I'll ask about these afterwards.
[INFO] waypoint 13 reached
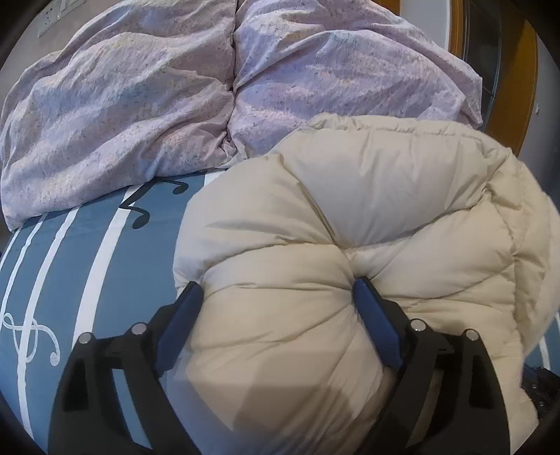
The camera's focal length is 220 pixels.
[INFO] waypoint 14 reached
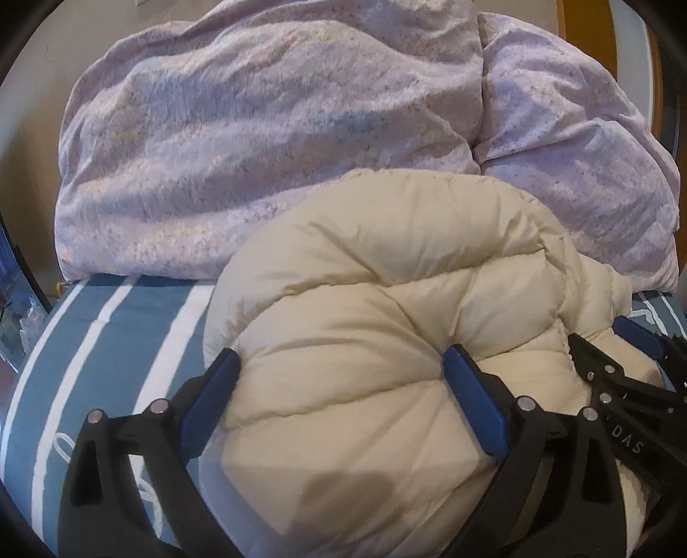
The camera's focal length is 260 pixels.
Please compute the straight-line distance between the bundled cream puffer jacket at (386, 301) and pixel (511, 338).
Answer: Roughly 6.4 cm in a straight line.
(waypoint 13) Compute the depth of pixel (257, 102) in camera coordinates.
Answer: Its depth is about 26.2 cm.
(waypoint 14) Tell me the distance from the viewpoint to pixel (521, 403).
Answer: It's roughly 6.3 cm from the lens.
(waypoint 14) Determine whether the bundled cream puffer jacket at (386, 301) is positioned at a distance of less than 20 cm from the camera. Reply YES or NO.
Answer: YES
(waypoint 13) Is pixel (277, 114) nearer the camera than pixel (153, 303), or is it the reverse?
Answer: Pixel (153, 303) is nearer the lens.
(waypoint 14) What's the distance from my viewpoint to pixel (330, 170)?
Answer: Its depth is about 22.2 cm.
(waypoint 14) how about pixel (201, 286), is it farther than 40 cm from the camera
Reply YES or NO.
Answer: NO
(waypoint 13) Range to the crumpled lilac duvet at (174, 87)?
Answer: Maybe 22.1 cm.
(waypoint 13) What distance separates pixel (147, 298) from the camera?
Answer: That's 15.5 cm.
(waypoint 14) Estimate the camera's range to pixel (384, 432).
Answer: It's roughly 7.4 cm from the lens.
